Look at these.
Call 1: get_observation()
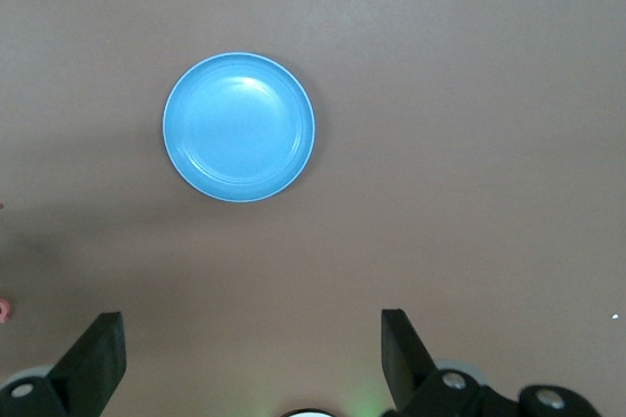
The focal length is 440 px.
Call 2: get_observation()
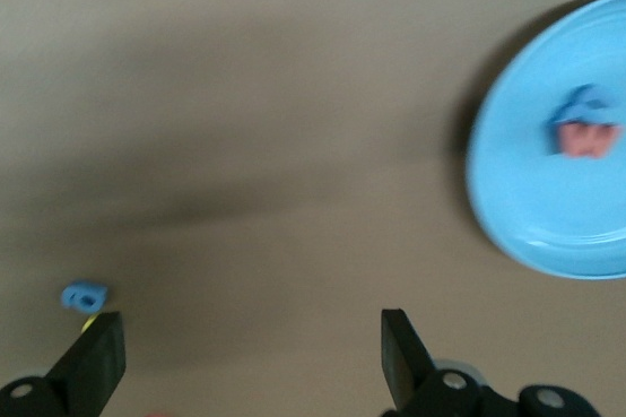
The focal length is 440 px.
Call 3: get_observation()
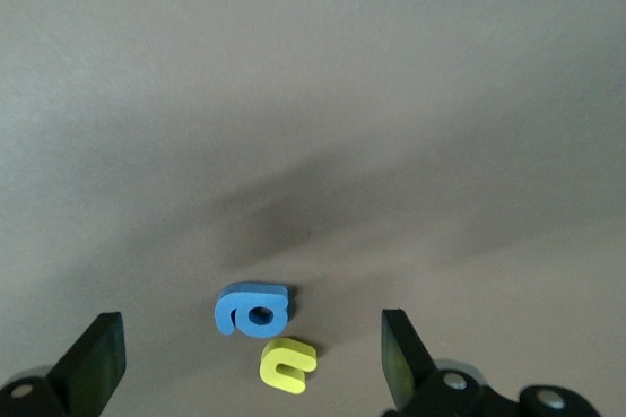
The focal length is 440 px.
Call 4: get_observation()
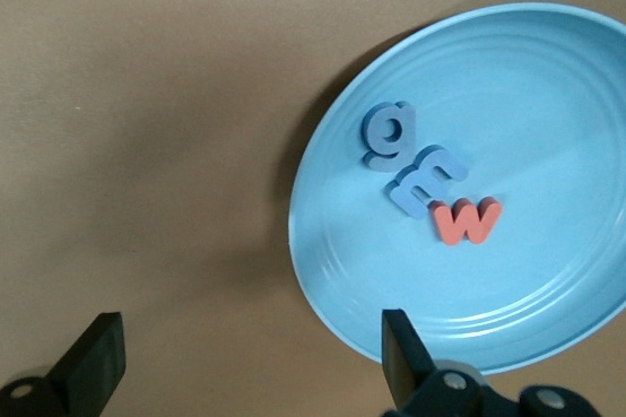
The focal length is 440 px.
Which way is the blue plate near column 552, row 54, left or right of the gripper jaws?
Right.

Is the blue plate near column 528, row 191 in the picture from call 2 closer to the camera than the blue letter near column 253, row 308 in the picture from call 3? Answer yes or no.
No.

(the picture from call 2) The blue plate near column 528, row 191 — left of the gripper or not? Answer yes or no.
No.

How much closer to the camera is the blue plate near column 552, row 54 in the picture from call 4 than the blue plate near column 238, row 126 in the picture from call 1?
38.7 centimeters.

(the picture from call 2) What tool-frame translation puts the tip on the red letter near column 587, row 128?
20.8 centimeters right; 6.5 centimeters up; 12.2 centimeters forward.

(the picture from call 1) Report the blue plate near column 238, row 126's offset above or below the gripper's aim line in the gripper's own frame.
5.3 centimeters up.

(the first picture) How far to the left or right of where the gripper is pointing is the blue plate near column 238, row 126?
4.5 centimeters left.

